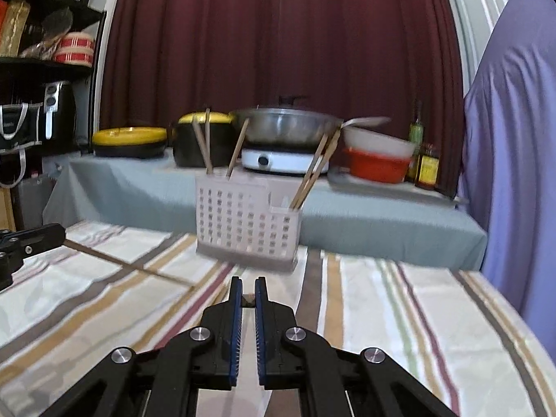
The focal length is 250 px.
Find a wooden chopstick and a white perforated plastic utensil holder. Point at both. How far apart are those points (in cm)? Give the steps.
Wooden chopstick: at (183, 282), depth ≈ 36.9 cm
White perforated plastic utensil holder: at (247, 223), depth ≈ 41.3 cm
Difference in the image plane ≈ 13.3 cm
Depth difference = 41.3 - 36.9 = 4.4 cm
Total distance = sqrt(difference in the image plane^2 + depth difference^2) = sqrt(13.3^2 + 4.4^2) = 14.0 cm
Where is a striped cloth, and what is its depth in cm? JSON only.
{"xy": [72, 306], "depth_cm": 27.1}
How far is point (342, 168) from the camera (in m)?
0.76
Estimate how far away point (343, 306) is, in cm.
32.5
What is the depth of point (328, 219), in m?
0.53
